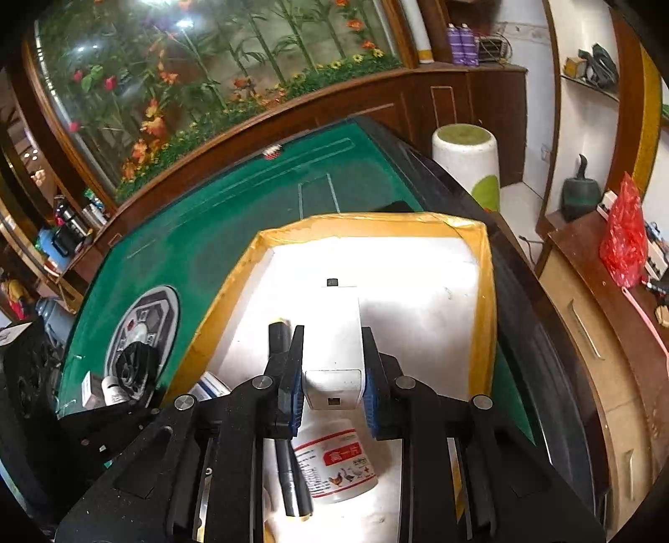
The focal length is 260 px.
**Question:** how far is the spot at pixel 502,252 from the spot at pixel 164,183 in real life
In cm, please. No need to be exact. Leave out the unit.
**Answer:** 147

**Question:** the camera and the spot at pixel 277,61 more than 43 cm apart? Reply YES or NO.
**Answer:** YES

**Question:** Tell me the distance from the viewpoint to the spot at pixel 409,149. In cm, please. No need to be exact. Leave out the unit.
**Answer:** 33

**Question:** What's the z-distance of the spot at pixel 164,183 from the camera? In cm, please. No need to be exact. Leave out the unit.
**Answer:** 112

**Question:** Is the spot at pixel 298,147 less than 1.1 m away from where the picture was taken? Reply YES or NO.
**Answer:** YES

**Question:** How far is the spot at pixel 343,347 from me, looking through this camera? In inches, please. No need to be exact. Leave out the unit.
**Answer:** 4

